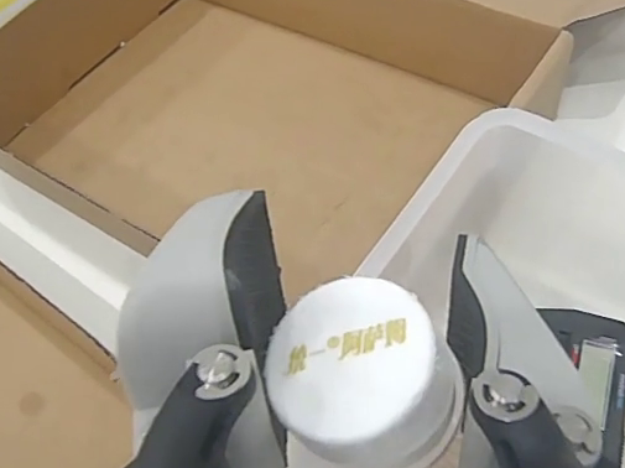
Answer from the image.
Q: How wide should I open the fingers to get around the white cap @ [362, 380] (cm)?
A: 3.1 cm.
Q: Report the depth value at the white cap @ [362, 380]. Measure in cm.
A: 10.4 cm.
